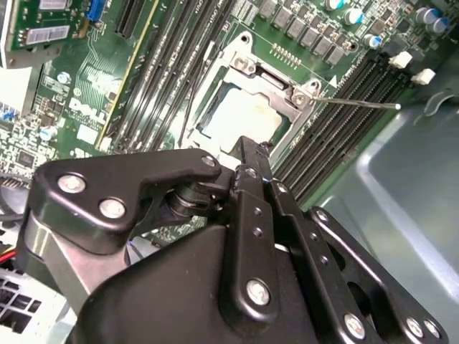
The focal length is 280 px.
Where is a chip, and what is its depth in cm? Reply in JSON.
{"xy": [26, 159], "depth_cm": 22.1}
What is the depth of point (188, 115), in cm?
20.1
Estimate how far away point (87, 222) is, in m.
0.06
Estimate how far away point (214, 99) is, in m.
0.20
